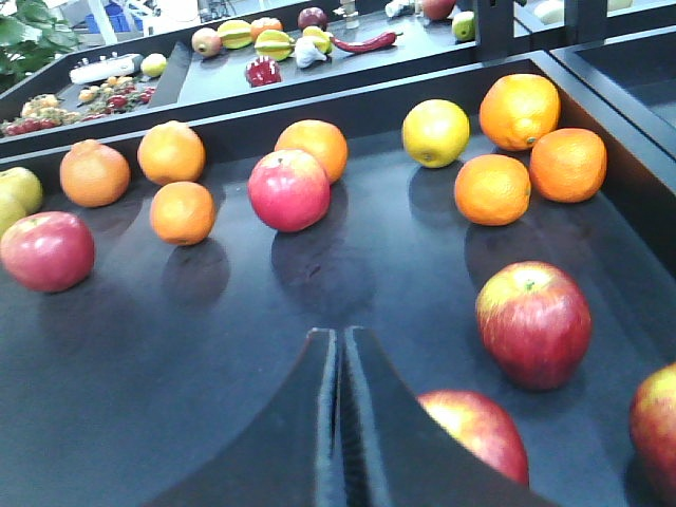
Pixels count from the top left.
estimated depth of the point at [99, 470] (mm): 398
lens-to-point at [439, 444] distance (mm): 73
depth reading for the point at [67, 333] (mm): 551
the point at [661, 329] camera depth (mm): 396
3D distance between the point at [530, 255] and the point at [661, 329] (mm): 129
